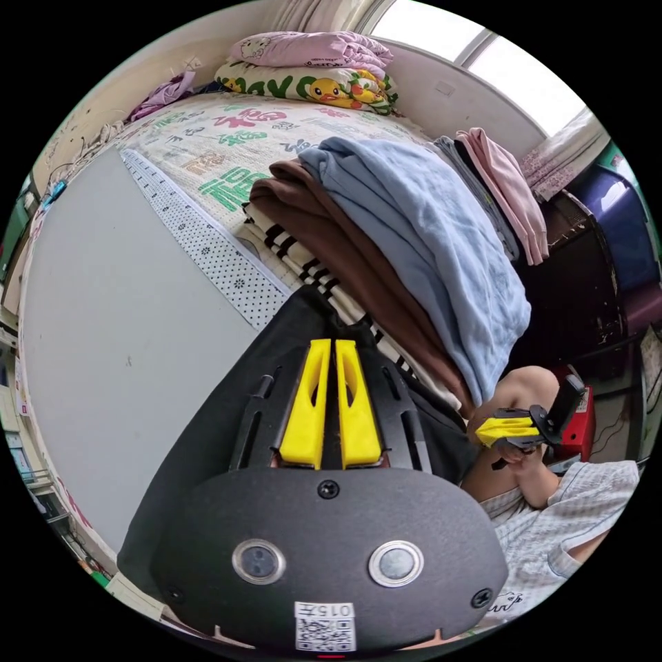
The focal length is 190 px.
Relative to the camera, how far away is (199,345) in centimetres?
15.4

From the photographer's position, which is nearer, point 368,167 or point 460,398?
point 368,167

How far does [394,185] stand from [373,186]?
2.3 cm

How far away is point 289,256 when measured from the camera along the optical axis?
20.2 centimetres

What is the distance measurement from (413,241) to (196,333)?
24.2 cm

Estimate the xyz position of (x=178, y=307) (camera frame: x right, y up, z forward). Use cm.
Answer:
(-15.7, 3.0, 15.6)

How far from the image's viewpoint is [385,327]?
0.21 metres

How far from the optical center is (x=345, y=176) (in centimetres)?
16.5

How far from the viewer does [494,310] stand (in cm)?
21.1

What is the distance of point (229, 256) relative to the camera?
187 millimetres

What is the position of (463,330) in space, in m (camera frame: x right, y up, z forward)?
(0.150, 0.008, 0.196)

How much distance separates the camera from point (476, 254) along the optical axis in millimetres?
202

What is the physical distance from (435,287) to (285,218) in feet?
0.62

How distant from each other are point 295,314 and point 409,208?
0.537 ft

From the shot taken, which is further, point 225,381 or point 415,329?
point 415,329

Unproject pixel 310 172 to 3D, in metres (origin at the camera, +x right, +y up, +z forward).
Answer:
(-0.026, 0.181, 0.165)

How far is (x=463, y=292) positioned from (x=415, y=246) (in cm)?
7.4

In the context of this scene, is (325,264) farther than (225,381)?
Yes

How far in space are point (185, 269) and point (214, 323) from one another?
0.08m

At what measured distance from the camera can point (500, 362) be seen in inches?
8.42

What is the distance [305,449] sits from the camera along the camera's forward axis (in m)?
0.06
